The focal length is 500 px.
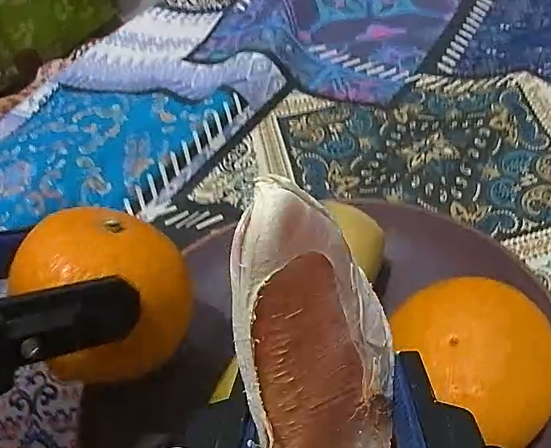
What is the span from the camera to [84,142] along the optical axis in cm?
33.4

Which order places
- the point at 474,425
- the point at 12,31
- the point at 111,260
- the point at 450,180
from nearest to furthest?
the point at 474,425 < the point at 111,260 < the point at 450,180 < the point at 12,31

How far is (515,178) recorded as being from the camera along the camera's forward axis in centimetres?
24.7

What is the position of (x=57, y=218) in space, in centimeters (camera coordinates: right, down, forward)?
(-7.8, -0.3, 16.5)

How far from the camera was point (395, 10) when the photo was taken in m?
0.393

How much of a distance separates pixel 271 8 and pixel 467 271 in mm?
285

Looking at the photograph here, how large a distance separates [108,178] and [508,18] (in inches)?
13.07

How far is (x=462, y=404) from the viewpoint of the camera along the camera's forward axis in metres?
0.128

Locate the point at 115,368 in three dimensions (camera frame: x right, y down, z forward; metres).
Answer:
(-0.054, 0.047, 0.156)

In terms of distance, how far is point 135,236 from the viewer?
0.164 m

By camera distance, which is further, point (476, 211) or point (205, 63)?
point (205, 63)

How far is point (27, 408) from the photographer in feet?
0.675

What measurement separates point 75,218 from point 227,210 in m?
0.111

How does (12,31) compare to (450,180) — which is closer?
(450,180)

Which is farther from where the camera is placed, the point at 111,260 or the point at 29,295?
the point at 111,260

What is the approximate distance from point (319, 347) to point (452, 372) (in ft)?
0.213

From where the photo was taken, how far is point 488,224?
9.04 inches

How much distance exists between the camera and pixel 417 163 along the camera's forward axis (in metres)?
0.265

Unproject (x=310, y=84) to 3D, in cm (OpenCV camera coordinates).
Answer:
(2.4, -10.2, 35.1)

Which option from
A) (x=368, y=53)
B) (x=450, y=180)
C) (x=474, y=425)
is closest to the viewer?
(x=474, y=425)

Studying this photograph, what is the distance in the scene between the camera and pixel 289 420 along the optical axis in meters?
0.085

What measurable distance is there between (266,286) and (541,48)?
0.316 metres

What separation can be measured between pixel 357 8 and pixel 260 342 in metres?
0.381
